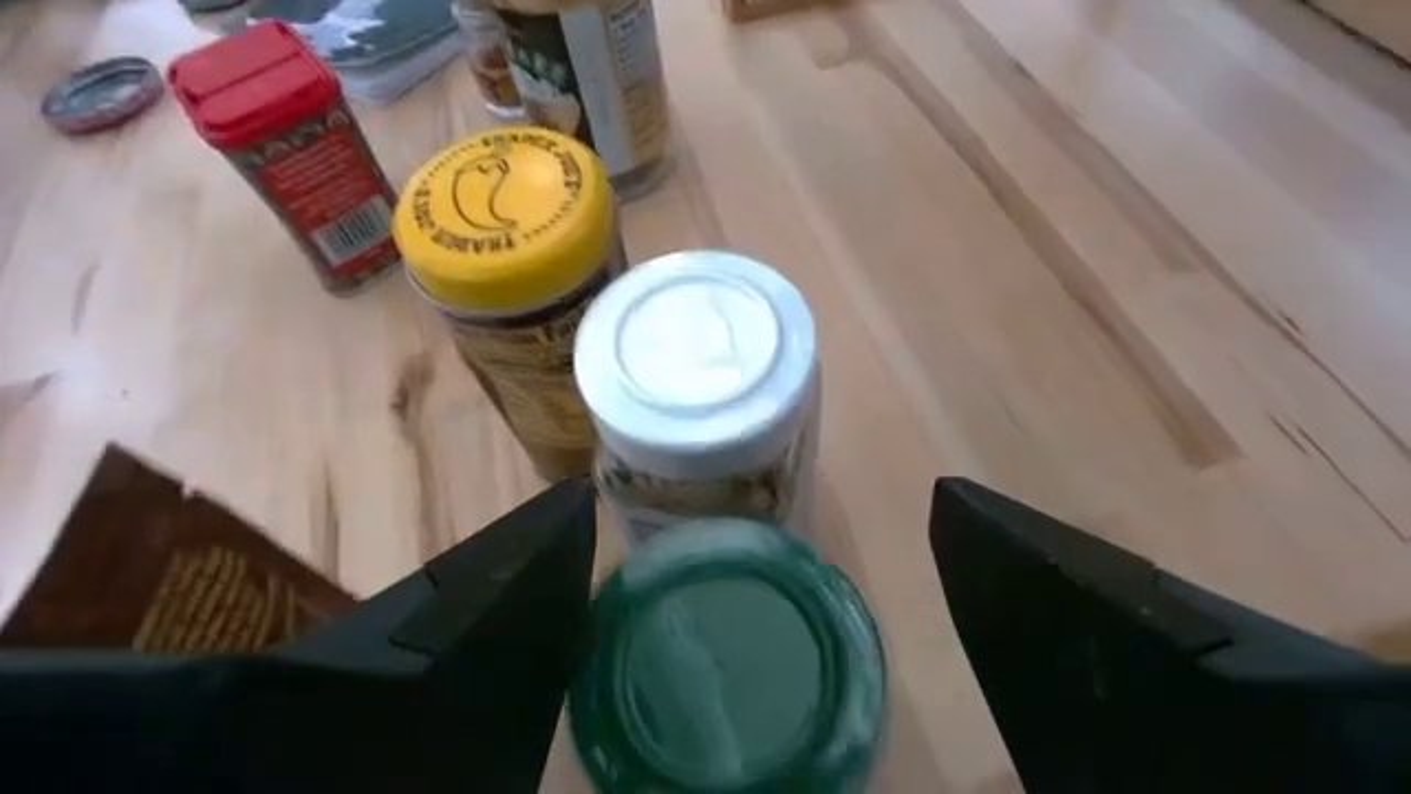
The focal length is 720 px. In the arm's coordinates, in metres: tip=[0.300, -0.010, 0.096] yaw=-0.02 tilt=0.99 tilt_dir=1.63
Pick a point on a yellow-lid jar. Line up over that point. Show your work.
Yellow-lid jar: at (503, 245)
Where the gripper would land: (793, 690)
Offset right in the image ≈ -0.052 m
Offset up in the image ≈ 0.063 m
Image right, in the arm's axes = (cos(yaw), sin(yaw)) = (cos(-0.02), sin(-0.02)) = (1.000, -0.020)
Image up, in the arm's axes = (-sin(yaw), cos(yaw)) = (0.020, 1.000)
Move = offset right × image right + offset up × image up = -0.052 × (1.000, -0.020) + 0.063 × (0.020, 1.000) = (-0.051, 0.064) m
New position = tip + move = (0.300, -0.010) + (-0.051, 0.064) = (0.249, 0.054) m
Distance to move = √((-0.051)² + 0.064²) = 0.082 m
Lined up already (within 0.02 m)? 0.082 ≥ 0.02, so no
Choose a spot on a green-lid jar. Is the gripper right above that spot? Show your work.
Green-lid jar: at (728, 664)
Where the gripper would land: (793, 690)
Offset right in the image ≈ -0.005 m
Offset up in the image ≈ -0.026 m, ignoring height (the point only appears above the landing spot because of the viewpoint)
Image right, in the arm's axes = (cos(yaw), sin(yaw)) = (cos(-0.02), sin(-0.02)) = (1.000, -0.020)
Image up, in the arm's axes = (-sin(yaw), cos(yaw)) = (0.020, 1.000)
Move = offset right × image right + offset up × image up = -0.005 × (1.000, -0.020) + (-0.026) × (0.020, 1.000) = (-0.006, -0.026) m
New position = tip + move = (0.300, -0.010) + (-0.006, -0.026) = (0.294, -0.036) m
Distance to move = √((-0.006)² + (-0.026)²) = 0.027 m
Lined up (within 0.02 m)? 0.027 ≥ 0.02, so no
